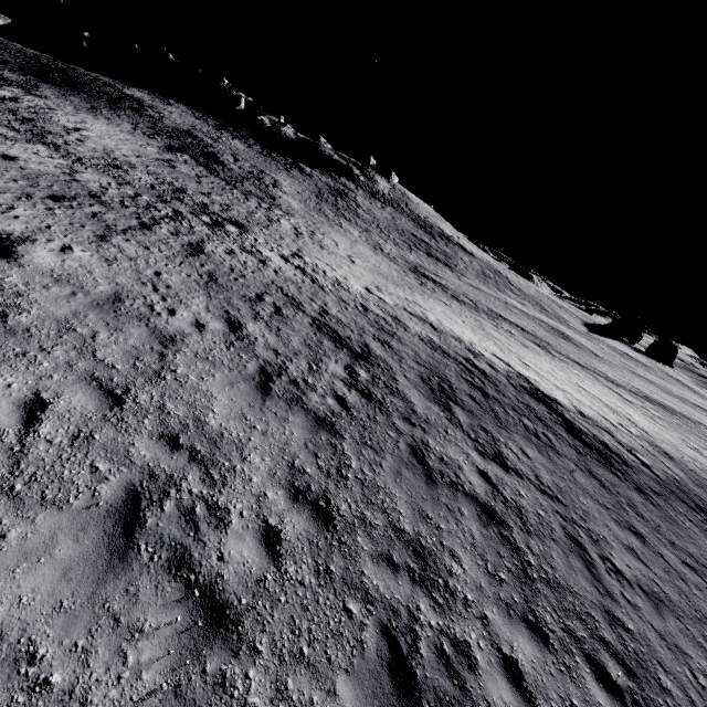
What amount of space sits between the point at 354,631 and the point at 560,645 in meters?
3.85

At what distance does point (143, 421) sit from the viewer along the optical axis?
19.7ft

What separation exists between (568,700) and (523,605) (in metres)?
1.24

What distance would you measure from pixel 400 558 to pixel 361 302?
509 inches

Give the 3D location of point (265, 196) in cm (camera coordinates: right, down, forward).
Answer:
(-898, -1610, 3616)

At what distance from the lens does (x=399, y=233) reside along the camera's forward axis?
53.0 m

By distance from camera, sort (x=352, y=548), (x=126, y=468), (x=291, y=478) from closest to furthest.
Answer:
(x=126, y=468)
(x=352, y=548)
(x=291, y=478)

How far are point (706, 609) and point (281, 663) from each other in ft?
33.1

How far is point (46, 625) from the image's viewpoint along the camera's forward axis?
3600 millimetres

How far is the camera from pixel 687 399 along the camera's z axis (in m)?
41.0

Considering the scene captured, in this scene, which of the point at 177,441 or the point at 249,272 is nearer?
the point at 177,441

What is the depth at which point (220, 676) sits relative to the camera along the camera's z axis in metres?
3.86

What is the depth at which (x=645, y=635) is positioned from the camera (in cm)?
686

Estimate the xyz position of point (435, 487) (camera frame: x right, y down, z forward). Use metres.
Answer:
(1.81, 2.95, 7.78)

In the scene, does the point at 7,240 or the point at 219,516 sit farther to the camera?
the point at 7,240

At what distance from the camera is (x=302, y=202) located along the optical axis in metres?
41.6

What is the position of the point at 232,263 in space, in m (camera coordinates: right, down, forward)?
(-4.88, -3.64, 14.27)

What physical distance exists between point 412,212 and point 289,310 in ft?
224

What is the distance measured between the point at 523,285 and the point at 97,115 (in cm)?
6864

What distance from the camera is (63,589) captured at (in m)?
3.87

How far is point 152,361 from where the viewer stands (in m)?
7.27

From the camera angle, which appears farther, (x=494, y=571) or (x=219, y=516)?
(x=494, y=571)

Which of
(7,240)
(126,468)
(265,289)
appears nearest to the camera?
(126,468)
